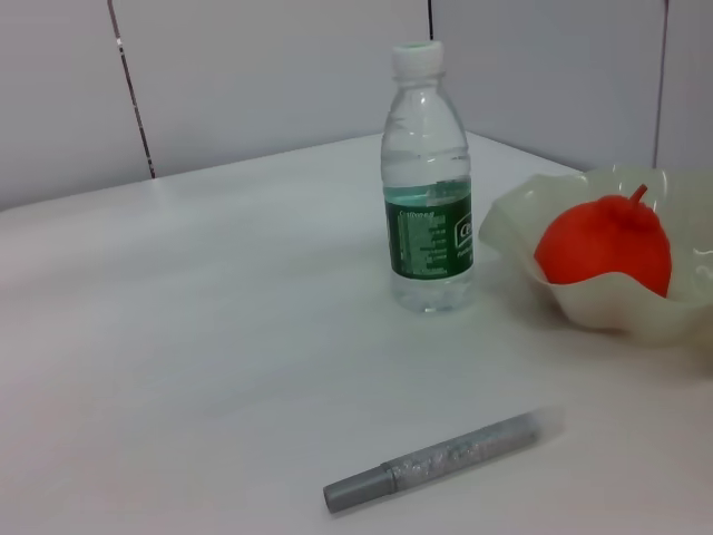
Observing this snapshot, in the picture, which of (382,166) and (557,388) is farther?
(382,166)

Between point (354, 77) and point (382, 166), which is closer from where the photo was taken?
point (382, 166)

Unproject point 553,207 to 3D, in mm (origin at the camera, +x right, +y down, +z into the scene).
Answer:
(145, -47, 519)

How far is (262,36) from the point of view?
84.5cm

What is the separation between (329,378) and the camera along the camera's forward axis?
416mm

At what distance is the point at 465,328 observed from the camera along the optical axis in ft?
1.486

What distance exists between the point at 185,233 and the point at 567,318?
1.274 feet

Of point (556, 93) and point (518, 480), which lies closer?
point (518, 480)

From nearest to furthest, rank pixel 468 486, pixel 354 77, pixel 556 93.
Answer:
pixel 468 486 → pixel 556 93 → pixel 354 77

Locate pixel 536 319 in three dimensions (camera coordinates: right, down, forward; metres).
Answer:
(0.116, 0.034, 0.456)

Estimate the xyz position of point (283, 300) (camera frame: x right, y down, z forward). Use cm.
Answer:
(-6.2, 2.4, 51.8)

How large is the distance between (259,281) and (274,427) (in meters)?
0.196

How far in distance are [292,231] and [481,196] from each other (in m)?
0.195

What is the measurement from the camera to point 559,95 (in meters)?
0.725

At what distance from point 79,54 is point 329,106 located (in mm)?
310

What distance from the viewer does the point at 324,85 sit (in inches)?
35.41

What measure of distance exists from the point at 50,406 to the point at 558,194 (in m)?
0.386

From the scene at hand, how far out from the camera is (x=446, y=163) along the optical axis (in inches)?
16.86

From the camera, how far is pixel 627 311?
388 mm

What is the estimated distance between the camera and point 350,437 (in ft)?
1.192

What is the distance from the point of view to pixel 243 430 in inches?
14.88

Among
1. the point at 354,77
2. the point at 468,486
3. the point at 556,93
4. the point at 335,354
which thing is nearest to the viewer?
the point at 468,486

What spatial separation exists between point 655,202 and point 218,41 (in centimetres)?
55.3
